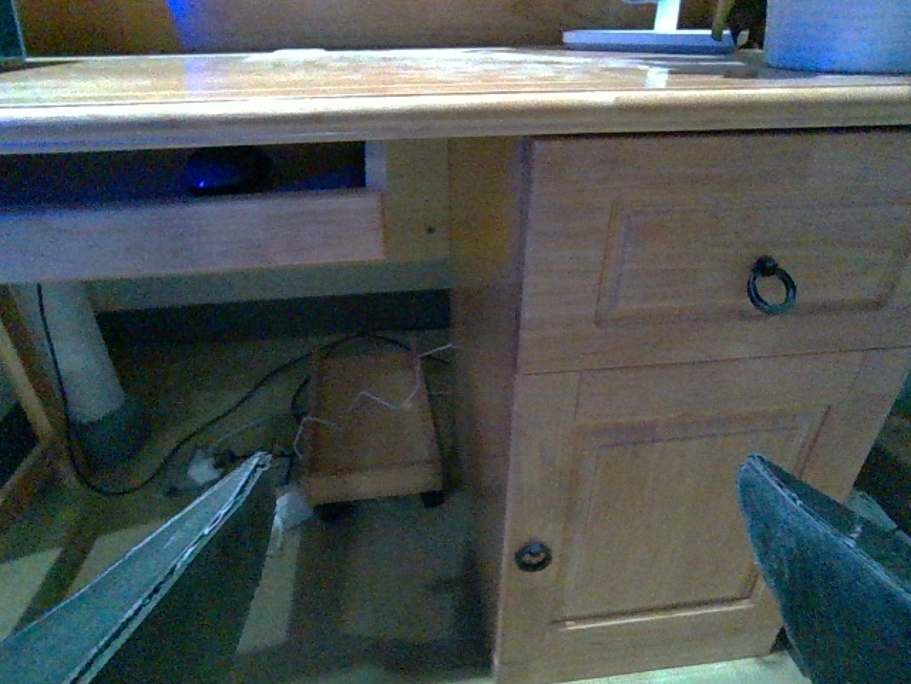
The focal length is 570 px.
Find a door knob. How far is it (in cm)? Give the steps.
Position in the image: (534, 553)
Opposite edges: (520, 570), (546, 544)
Span in the image = sqrt((546 - 520)^2 + (570 - 544)^2) = 37 px
Actual span: about 4.2 cm
Distance from the camera = focal length * actual span / span in the image = 570 * 4.2 / 37 = 64.7 cm
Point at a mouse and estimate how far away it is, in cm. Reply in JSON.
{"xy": [218, 171], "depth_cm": 37.8}
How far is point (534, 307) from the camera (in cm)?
45.4
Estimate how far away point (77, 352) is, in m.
1.07
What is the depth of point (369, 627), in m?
0.88
